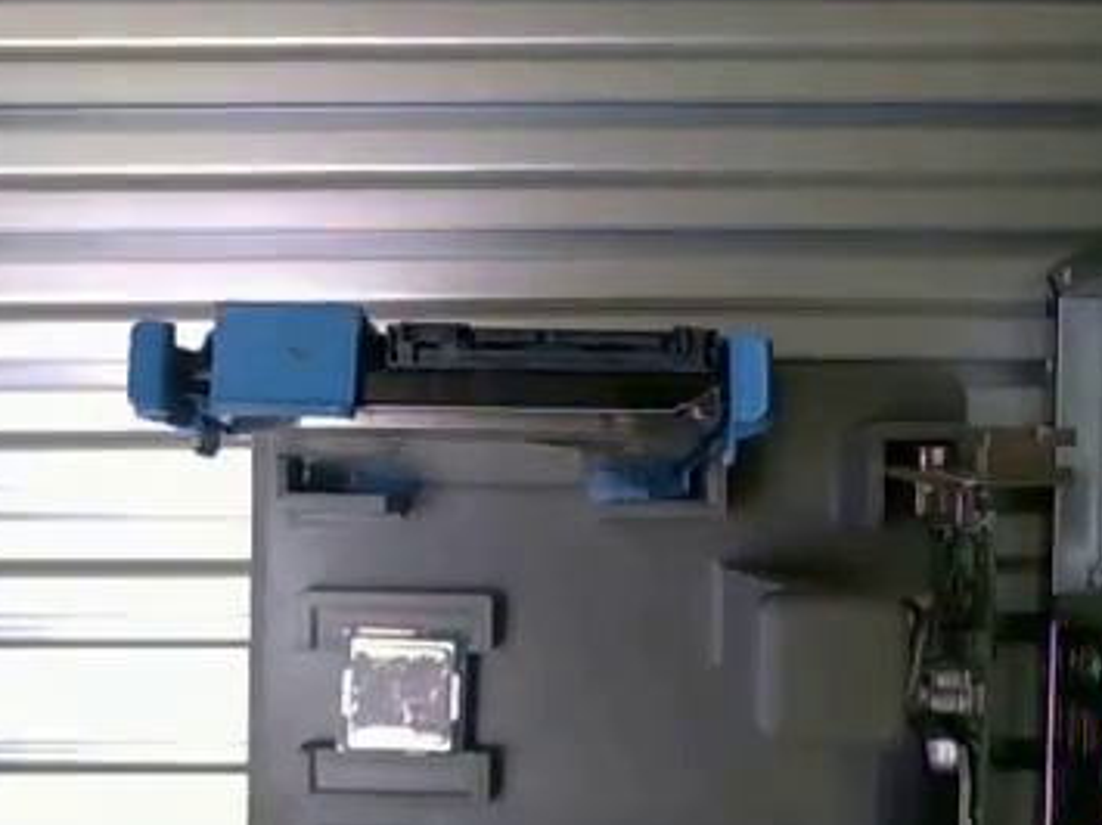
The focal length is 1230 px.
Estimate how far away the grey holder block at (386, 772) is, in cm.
36.4
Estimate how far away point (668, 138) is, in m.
0.377
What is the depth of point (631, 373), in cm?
22.3
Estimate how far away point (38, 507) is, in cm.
37.8
